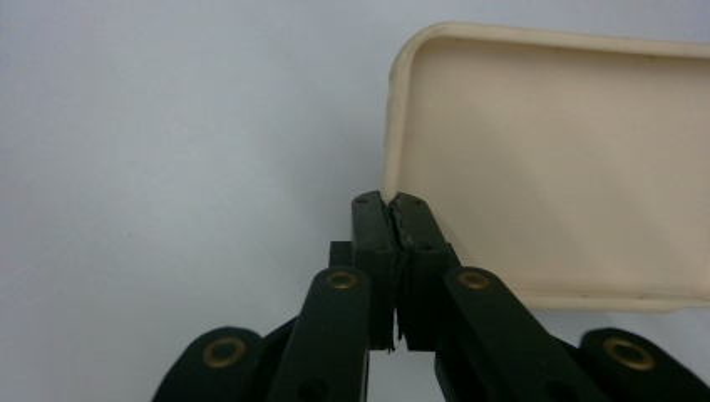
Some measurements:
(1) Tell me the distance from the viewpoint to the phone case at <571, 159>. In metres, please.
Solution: about 0.094 meters
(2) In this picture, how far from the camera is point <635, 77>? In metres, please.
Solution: about 0.089 meters
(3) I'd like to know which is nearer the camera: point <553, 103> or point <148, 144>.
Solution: point <553, 103>
